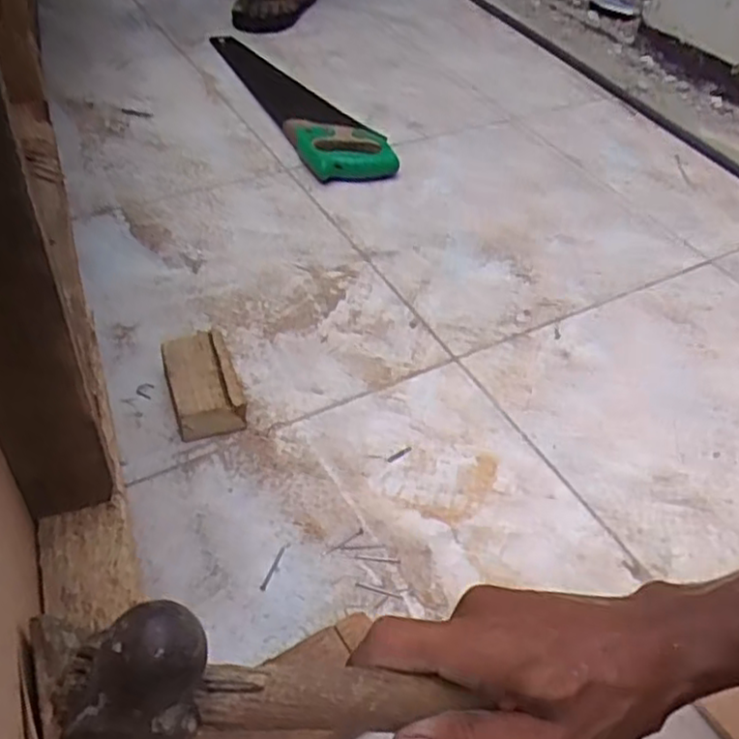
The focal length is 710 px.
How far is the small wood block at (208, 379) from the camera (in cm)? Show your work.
Edges: (193, 334), (219, 435)
Physical size: about 9.7 cm
Size in the image = sqrt((219 - 193)^2 + (435 - 334)^2) = 104 px
Distance from the camera = focal length * physical size / size in the image = 710 * 9.7 / 104 = 66.2 cm
